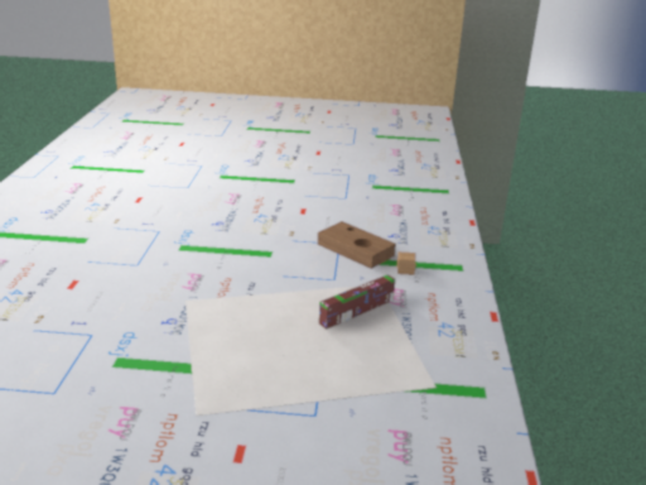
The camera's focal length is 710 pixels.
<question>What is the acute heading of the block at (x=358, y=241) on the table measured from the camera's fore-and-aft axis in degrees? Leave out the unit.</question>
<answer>49</answer>
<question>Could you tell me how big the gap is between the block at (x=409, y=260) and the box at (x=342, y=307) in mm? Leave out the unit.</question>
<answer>71</answer>
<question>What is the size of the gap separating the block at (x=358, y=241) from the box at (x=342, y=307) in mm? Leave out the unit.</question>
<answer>83</answer>
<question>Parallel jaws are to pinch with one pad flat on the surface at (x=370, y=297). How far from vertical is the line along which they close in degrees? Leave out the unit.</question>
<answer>89</answer>
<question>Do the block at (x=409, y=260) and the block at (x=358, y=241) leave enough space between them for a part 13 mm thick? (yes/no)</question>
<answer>yes</answer>
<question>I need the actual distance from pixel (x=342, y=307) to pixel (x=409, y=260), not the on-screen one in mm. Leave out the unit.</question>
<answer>180</answer>
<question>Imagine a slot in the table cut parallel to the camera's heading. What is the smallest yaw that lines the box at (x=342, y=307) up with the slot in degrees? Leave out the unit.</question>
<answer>50</answer>
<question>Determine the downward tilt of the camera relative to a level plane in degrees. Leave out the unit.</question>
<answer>28</answer>
